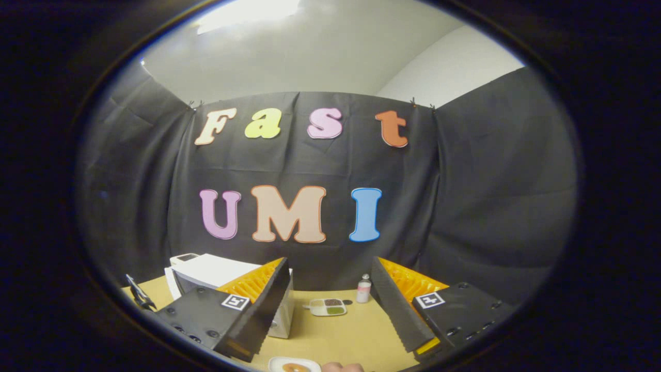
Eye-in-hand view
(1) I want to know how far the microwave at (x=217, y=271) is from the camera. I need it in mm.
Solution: 421 mm
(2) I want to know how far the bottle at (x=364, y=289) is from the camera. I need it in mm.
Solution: 625 mm
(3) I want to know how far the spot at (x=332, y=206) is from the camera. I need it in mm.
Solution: 808 mm
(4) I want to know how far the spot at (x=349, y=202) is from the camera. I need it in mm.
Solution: 821 mm
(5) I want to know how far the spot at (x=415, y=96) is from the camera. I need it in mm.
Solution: 1255 mm
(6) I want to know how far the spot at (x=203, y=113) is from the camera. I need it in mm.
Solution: 754 mm
